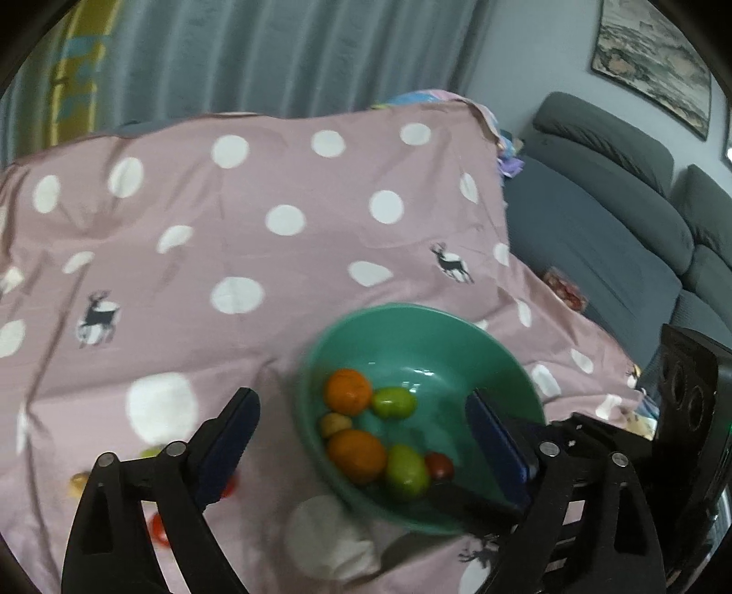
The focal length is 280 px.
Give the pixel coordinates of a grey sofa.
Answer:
(617, 219)

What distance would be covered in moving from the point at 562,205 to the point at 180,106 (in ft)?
3.70

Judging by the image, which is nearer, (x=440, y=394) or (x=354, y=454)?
(x=354, y=454)

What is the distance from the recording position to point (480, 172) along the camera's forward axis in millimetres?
537

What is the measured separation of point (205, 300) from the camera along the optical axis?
0.31m

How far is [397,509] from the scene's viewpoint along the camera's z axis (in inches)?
7.07

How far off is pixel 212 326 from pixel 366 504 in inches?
9.77

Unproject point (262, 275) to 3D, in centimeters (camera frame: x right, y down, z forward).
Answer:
(-14.0, -5.1, 37.0)

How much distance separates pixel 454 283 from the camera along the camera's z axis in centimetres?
49.5

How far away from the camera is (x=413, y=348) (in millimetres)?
290

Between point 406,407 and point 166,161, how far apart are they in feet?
1.73

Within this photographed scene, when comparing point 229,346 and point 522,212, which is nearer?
point 229,346

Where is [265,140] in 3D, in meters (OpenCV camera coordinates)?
(-0.188, -0.329, 0.445)

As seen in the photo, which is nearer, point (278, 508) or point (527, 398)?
point (278, 508)

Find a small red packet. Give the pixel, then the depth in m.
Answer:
(565, 289), 0.510 m

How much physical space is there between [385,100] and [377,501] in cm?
122.8

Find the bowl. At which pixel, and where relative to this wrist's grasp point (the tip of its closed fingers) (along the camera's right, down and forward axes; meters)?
(411,329), offset (0.049, -0.017, 0.150)

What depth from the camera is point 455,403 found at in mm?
281

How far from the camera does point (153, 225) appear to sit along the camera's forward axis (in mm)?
370

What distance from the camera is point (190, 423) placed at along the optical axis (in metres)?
0.20
